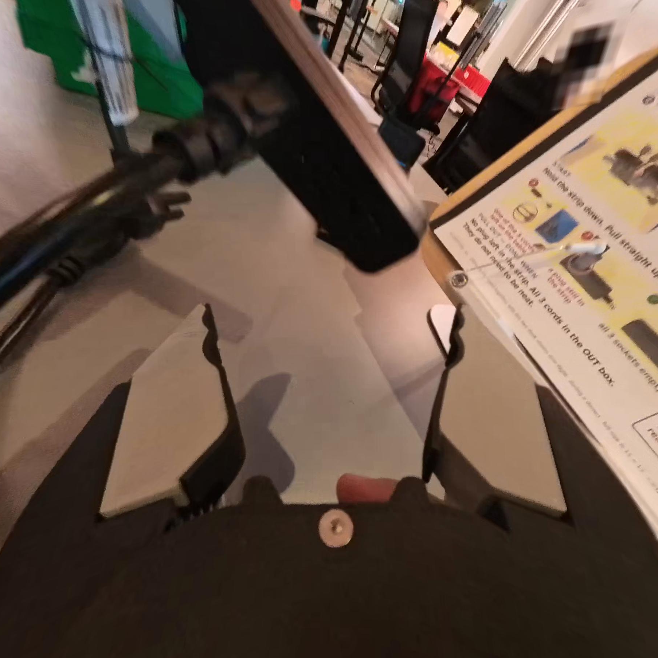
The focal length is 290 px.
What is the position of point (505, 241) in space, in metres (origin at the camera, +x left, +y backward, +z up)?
(-0.140, -0.228, 0.069)

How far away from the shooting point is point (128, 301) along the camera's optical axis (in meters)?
0.203

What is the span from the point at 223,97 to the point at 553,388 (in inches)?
9.44

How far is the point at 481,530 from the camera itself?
0.162 ft

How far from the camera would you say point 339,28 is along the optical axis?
3.159 metres

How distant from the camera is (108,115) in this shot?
0.162 metres

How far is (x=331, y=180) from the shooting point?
126 mm

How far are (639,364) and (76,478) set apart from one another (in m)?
0.276

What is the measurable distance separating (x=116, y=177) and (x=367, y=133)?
0.287ft

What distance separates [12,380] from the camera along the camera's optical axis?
15.5cm

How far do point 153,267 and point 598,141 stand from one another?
34.2cm

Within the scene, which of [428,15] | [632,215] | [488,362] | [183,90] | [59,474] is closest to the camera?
[59,474]

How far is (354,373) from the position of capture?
0.825ft

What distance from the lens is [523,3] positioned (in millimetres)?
4852

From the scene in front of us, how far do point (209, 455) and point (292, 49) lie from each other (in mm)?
128

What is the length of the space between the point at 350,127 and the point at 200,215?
0.705 feet

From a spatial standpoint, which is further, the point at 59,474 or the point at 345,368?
the point at 345,368

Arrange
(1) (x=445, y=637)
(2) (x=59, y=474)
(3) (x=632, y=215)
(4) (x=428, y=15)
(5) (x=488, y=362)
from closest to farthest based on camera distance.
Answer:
(1) (x=445, y=637), (2) (x=59, y=474), (5) (x=488, y=362), (3) (x=632, y=215), (4) (x=428, y=15)

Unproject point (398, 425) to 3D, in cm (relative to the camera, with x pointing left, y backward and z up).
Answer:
(-5.8, -24.0, -7.9)

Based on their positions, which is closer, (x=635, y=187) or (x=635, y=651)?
(x=635, y=651)

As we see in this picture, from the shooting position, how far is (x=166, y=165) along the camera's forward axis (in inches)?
3.07

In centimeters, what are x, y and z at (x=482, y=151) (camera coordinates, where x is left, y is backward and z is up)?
(-99.5, -186.3, 114.4)

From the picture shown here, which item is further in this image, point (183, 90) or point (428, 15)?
point (428, 15)
